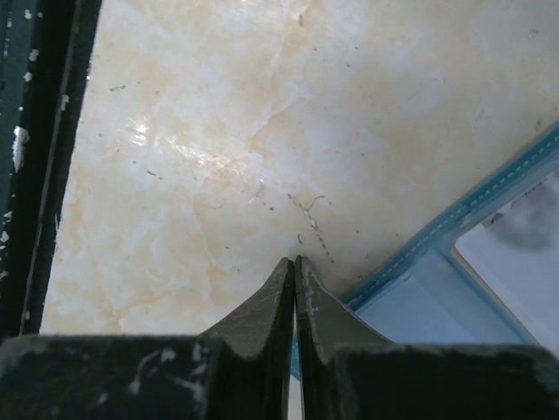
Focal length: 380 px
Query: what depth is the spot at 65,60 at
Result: 13.8cm.
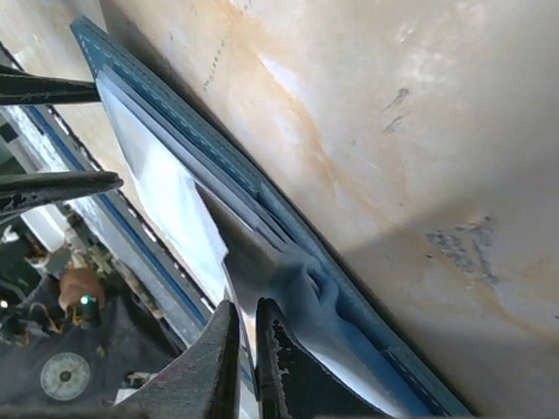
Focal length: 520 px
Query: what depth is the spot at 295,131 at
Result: 8.7cm.
